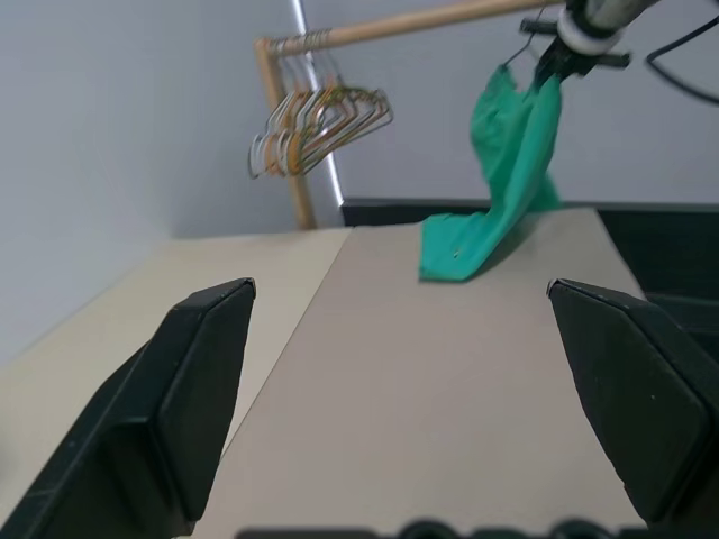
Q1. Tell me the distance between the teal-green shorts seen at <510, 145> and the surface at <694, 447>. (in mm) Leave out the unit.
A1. 584

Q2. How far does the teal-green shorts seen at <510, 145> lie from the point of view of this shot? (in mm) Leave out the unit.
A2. 588

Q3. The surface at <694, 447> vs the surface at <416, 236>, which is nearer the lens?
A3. surface at <694, 447>

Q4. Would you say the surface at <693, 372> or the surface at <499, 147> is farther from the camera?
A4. surface at <499, 147>

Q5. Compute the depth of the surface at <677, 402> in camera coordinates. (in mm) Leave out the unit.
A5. 63

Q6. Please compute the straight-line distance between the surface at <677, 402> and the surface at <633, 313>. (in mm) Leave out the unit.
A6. 16

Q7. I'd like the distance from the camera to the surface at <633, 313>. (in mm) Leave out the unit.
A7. 75

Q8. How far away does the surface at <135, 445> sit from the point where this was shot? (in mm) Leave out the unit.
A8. 60

